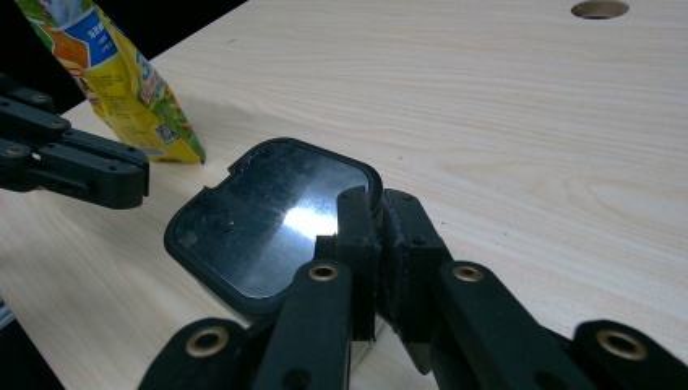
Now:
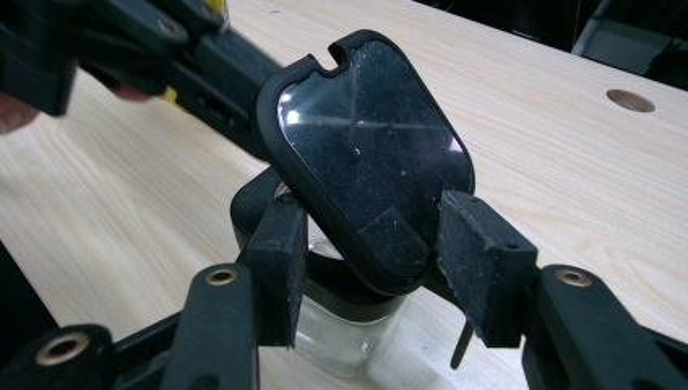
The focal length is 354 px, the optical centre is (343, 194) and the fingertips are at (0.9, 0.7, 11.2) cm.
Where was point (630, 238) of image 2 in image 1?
[591, 162]
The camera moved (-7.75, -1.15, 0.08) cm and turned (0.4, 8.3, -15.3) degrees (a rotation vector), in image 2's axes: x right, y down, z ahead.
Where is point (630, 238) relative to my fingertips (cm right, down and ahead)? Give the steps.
In image 1: (591, 162)
Lens distortion: small
Without the rotation = (591, 162) rotated by (-0.4, -8.3, 15.3) degrees = (521, 222)
Disparity in x = 521 - 630 = -109 px
Pixels from centre = 521 - 343 = 178 px
Depth = (focal length * move right - pixels from centre * move ahead) / disparity = (354 * (-7.75) - 178 * 0.08) / (-109) = (-2743.5 - 14.24) / (-109) = -2757.74 / (-109) = 25.3 cm
Right of the camera ~ 20.8 cm
Down from the camera ~ 3.1 cm
From the fingertips = (right, down, depth) - fingertips = (20.8, 3.1, 25.3) - (0.9, 0.7, 11.2) = (19.9, 2.4, 14.1) cm
Between the fingers? no
